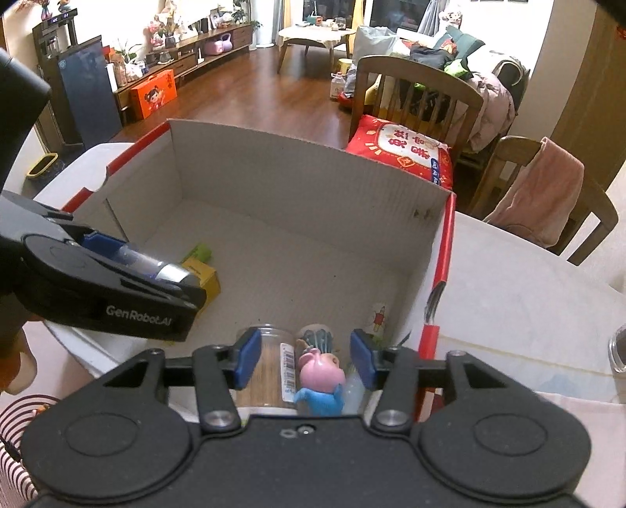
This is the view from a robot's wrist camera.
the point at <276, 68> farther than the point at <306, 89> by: 41 centimetres.
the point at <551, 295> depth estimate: 28 centimetres.
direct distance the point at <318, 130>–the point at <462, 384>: 207 centimetres.
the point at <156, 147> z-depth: 24 centimetres.
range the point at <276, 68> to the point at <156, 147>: 332 centimetres.
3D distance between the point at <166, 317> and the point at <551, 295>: 41 centimetres.
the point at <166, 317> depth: 12 centimetres.
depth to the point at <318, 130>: 188 centimetres.
